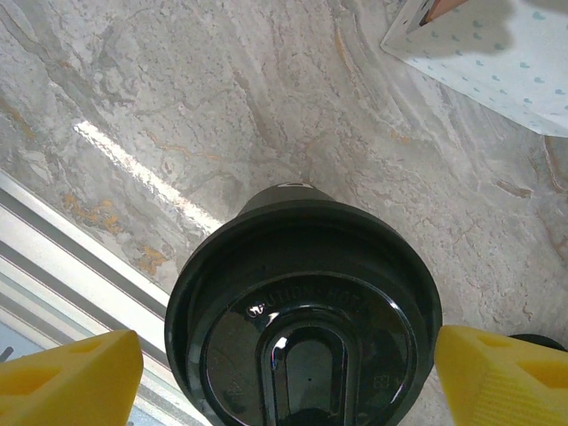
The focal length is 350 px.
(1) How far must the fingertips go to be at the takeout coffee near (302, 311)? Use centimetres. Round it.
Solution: Roughly 1 centimeter
